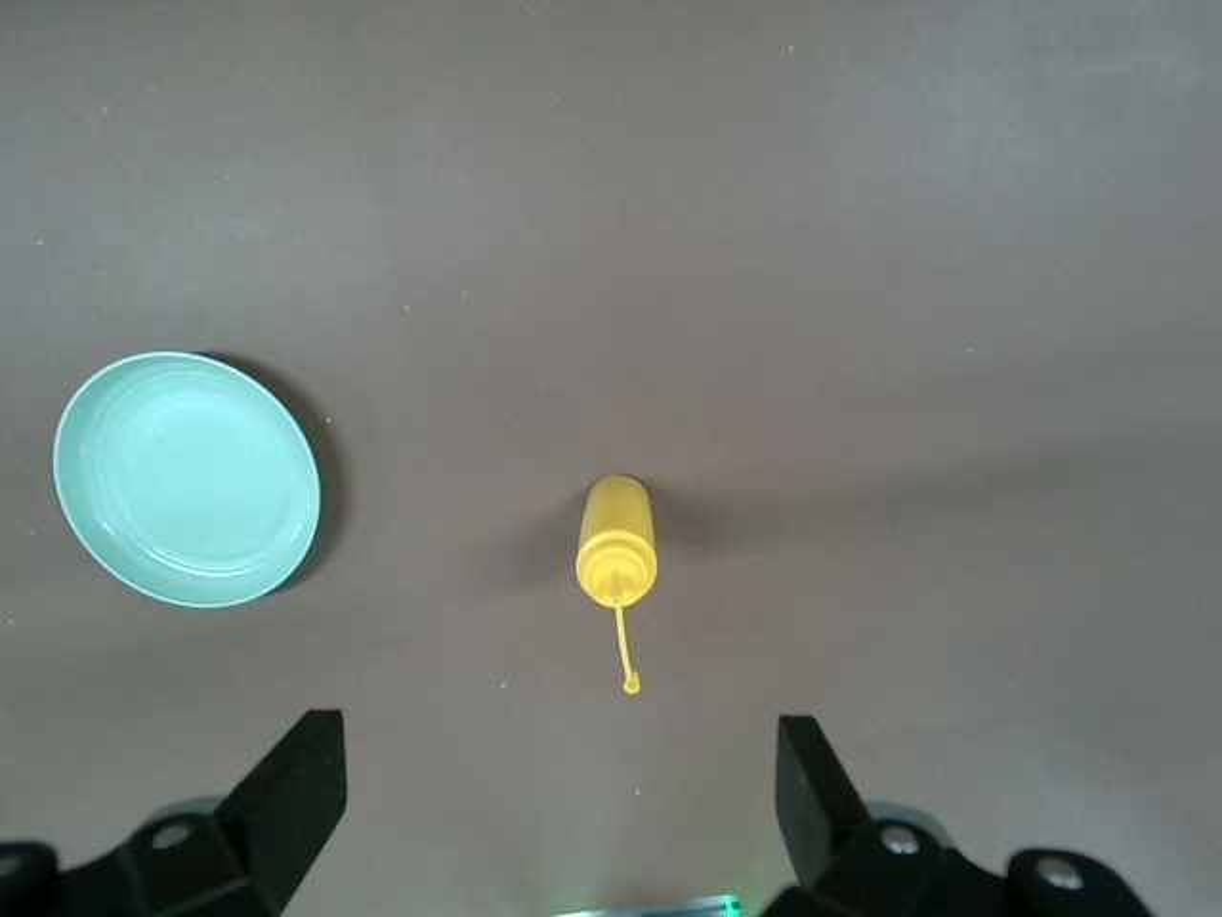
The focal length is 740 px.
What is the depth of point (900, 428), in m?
0.552
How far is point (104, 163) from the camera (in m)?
0.515
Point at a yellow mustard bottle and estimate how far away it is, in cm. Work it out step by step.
Pixel: (617, 539)
Endpoints: (581, 585), (653, 585)
Span in pixels = 653 - 581 = 72 px
True span ≈ 4.2 cm
Distance from the camera = focal length · true span / span in pixels = 740 · 4.2 / 72 = 43.2 cm
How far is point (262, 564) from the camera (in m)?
0.577
